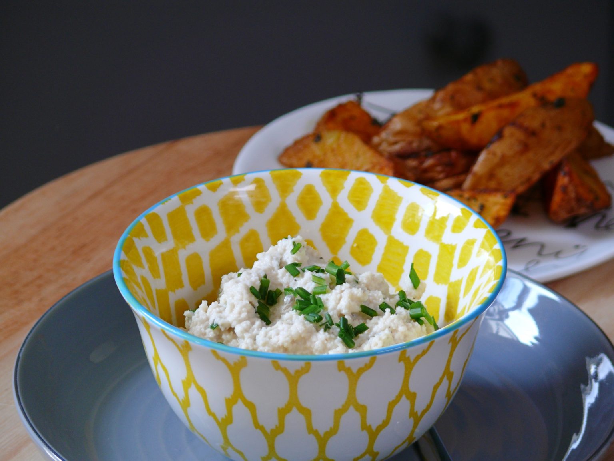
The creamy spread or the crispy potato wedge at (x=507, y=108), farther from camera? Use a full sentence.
As for the creamy spread and the crispy potato wedge at (x=507, y=108), the farther away is the crispy potato wedge.

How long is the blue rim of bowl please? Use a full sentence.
The span of the blue rim of bowl along its longest direction is 105 millimetres.

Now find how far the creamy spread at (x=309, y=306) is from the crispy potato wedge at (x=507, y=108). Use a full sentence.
From the crispy potato wedge at (x=507, y=108) to the creamy spread at (x=309, y=306) it is 212 millimetres.

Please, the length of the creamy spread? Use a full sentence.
Judging from the image, the creamy spread is about 73 millimetres long.

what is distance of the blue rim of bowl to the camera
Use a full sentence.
From the viewpoint of this photo, the blue rim of bowl is 273 millimetres away.

